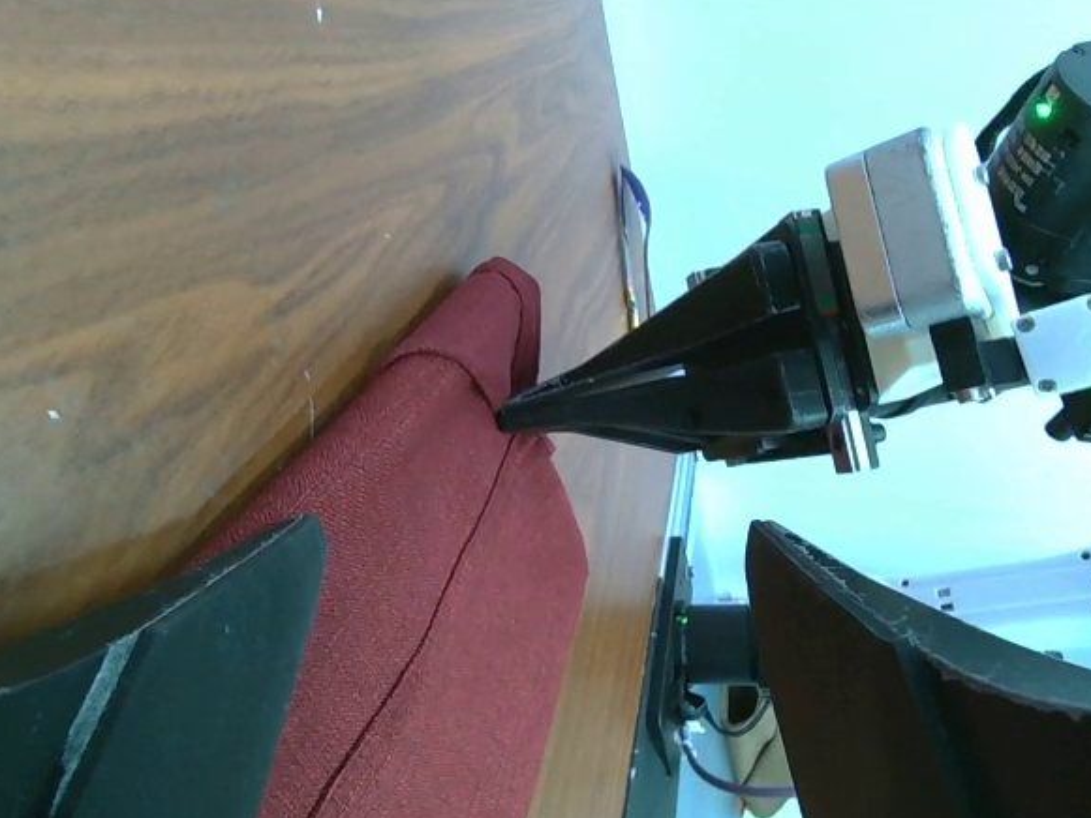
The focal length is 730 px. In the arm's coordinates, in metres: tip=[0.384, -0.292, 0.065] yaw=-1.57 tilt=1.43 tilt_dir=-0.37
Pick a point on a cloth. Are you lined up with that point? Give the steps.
Cloth: at (453, 590)
Going straight down, the gripper lands at: (298, 547)
Error right in the image ≈ 0.073 m
Error up in the image ≈ -0.003 m
Image right, in the arm's axes = (cos(yaw), sin(yaw)) = (cos(-1.57), sin(-1.57)) = (0.001, -1.000)
Image up, in the arm's axes = (-sin(yaw), cos(yaw)) = (1.000, 0.001)
Move = error right · image right + error up · image up = 0.073 · (0.001, -1.000) + (-0.003) · (1.000, 0.001) = (-0.003, -0.073) m
Target = tip + move = (0.384, -0.292) + (-0.003, -0.073) = (0.381, -0.365) m
Length of the move = √((-0.003)² + (-0.073)²) = 0.073 m
Lined up (within 0.02 m)? 0.073 ≥ 0.02, so no
